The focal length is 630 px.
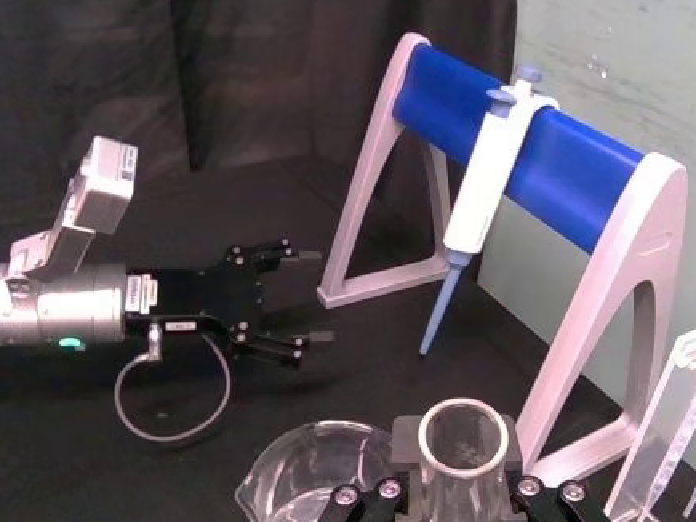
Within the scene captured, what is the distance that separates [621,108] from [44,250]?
714 millimetres

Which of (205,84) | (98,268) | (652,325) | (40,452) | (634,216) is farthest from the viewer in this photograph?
(205,84)

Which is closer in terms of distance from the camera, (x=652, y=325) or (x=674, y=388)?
(x=674, y=388)

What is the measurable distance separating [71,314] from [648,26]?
71.8 cm

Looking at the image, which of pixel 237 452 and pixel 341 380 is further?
pixel 341 380

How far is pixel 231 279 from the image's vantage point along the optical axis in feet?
1.628

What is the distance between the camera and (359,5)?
86.1 cm

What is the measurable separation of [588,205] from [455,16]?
0.590 m

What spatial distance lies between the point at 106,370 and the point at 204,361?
0.082 m

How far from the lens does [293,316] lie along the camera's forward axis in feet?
2.135

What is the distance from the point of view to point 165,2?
2.518 ft

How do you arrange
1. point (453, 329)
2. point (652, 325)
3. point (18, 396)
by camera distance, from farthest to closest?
1. point (453, 329)
2. point (18, 396)
3. point (652, 325)

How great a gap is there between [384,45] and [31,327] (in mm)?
632

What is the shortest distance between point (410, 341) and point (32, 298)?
1.095 feet

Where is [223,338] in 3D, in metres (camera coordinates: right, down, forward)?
(-0.093, 0.058, 0.489)

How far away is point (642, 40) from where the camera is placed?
75.6 centimetres

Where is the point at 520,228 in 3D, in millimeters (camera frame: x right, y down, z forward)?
(294, -56, 1050)

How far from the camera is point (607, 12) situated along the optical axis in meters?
0.791

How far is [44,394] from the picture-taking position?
21.61 inches

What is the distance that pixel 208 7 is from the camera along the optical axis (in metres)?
0.804

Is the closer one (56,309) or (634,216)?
(634,216)

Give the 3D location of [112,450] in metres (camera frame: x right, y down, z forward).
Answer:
(-0.179, 0.145, 0.505)

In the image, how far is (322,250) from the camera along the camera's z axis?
75.5 cm
